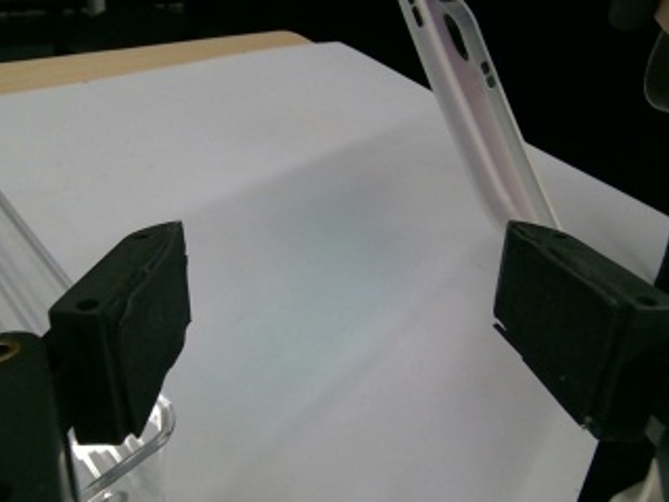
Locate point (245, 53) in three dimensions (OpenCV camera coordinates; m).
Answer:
(-0.111, -0.247, 0.561)

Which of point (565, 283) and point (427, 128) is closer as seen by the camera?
point (565, 283)

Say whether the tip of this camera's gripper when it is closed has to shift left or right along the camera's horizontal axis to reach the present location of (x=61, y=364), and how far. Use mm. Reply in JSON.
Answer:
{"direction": "left", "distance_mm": 48}

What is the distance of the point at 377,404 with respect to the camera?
0.258 m

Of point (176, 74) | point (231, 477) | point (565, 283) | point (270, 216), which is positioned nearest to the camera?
point (565, 283)

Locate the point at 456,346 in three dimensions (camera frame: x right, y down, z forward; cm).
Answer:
(8.1, 6.3, 30.6)

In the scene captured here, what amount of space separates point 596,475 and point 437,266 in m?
0.167

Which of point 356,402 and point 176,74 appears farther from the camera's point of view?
point 176,74

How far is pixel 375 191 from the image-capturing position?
16.29 inches

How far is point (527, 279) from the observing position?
9.4cm

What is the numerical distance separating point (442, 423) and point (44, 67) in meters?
0.502

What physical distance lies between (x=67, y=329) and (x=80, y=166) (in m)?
0.315

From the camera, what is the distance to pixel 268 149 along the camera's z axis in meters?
0.416

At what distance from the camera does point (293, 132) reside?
0.451 metres

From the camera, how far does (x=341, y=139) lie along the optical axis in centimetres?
46.7

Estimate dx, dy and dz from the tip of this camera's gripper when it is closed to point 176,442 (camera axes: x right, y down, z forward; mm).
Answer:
(-80, 89, 101)

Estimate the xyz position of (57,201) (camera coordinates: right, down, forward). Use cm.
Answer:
(-18.9, -3.4, 30.1)

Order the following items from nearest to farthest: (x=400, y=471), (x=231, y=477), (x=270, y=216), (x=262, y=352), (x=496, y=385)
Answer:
(x=231, y=477), (x=400, y=471), (x=262, y=352), (x=496, y=385), (x=270, y=216)

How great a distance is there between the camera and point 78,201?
0.306 metres

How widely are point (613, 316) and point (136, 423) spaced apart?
79 millimetres

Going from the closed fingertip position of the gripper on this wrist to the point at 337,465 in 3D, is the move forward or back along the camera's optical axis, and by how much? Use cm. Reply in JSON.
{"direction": "forward", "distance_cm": 11.5}

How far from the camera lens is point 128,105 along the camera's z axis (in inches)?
16.13

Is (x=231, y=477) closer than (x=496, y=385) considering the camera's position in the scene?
Yes

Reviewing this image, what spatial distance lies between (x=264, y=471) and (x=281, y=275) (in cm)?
13.0

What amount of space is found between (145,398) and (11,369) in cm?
2.2

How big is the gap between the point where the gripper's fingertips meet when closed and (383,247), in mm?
250

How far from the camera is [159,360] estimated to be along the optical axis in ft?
0.276
